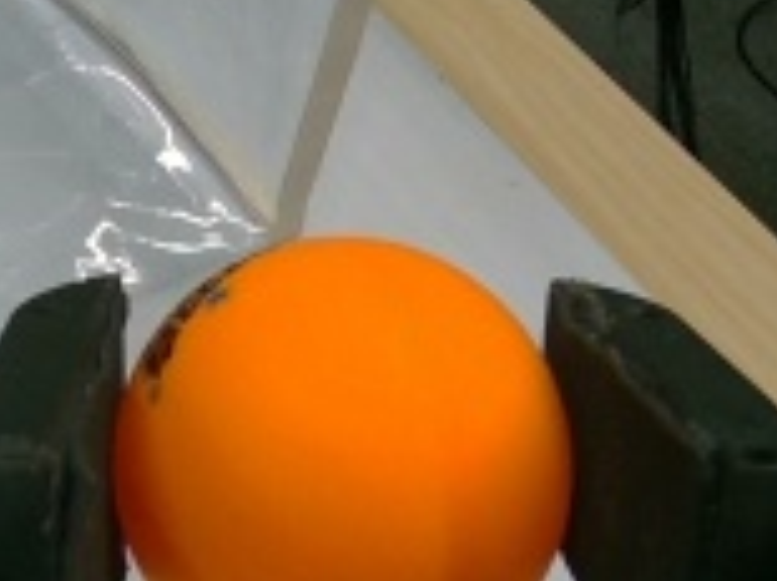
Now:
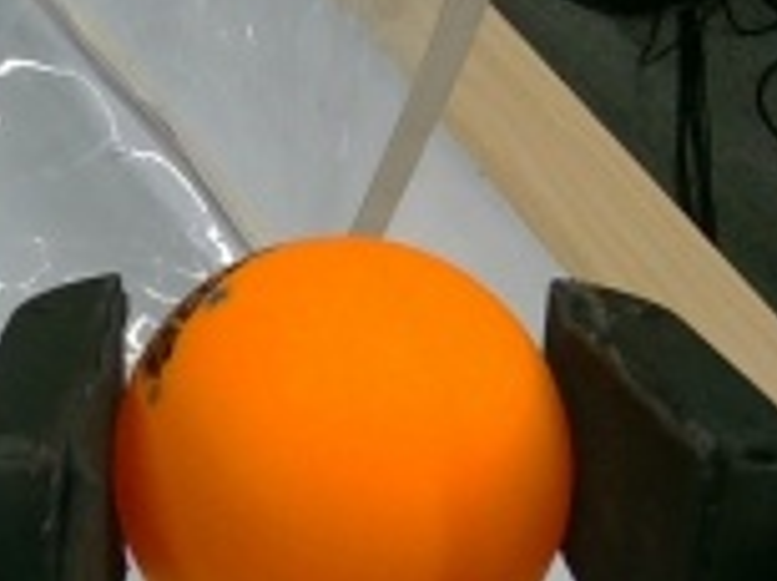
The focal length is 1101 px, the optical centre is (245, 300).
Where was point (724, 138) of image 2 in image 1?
[705, 84]
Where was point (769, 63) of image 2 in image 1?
[747, 7]
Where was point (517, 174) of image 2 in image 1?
[477, 81]
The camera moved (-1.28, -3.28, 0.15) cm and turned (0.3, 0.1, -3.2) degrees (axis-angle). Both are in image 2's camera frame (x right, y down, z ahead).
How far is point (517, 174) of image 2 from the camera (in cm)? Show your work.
In image 1: (477, 81)
Lens distortion: small
Corrected for the turn = (477, 81) rotated by (-0.3, -0.1, 3.2) degrees = (486, 100)
Parallax in y = 100 - 174 = -74 px
Pixels from centre = 100 - 300 = -200 px
Depth = (focal length × move down - pixels from centre × move ahead) / parallax = (1101 × (-3.28) - (-200) × 0.15) / (-74) = (-3611.28 - (-30)) / (-74) = -3581.28 / (-74) = 48.4 cm
